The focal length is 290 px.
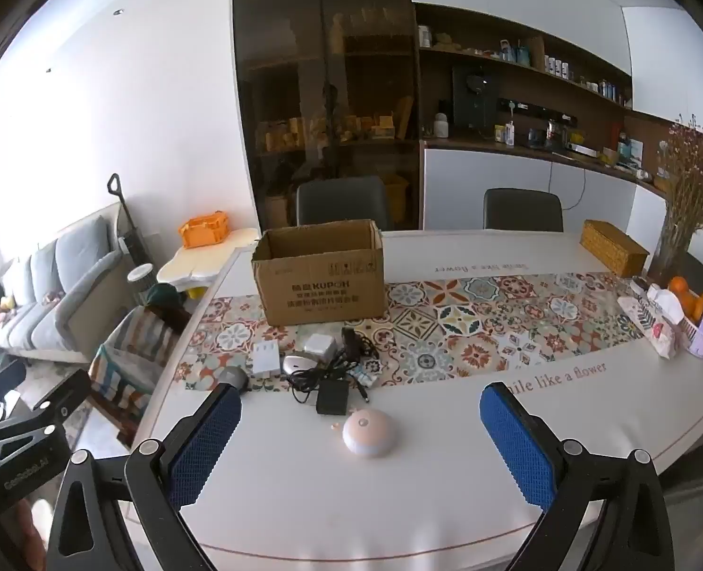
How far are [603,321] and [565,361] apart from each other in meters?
0.21

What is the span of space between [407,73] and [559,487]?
5.004ft

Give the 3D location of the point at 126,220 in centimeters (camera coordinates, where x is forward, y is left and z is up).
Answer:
(159.4, 161.1, 49.0)

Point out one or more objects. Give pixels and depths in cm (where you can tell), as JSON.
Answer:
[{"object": "dark round disc", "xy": [235, 378]}, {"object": "white charger", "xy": [319, 345], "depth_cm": 47.7}, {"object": "pink round gadget", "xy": [369, 431], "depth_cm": 33.2}, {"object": "wicker box", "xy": [612, 254]}, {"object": "white table", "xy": [402, 506], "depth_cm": 27.0}, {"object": "open cardboard box", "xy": [322, 274], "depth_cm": 50.0}]

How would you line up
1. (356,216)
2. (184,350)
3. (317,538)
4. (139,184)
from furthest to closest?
(139,184), (356,216), (184,350), (317,538)

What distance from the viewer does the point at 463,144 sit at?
1168 millimetres

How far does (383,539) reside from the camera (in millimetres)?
235

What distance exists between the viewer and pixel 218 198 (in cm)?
168.9

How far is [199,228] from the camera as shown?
1555 millimetres

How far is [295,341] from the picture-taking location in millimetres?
531

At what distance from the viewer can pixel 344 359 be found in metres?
0.46

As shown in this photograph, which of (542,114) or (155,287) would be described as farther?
(542,114)

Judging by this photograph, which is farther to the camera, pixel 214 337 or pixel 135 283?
pixel 135 283

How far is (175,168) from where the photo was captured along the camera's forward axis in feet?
5.09

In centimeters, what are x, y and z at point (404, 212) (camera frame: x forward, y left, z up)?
(153.9, -28.8, 39.9)

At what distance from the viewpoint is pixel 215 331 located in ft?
1.87

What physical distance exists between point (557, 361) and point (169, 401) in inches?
27.69

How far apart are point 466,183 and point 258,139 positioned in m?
1.04
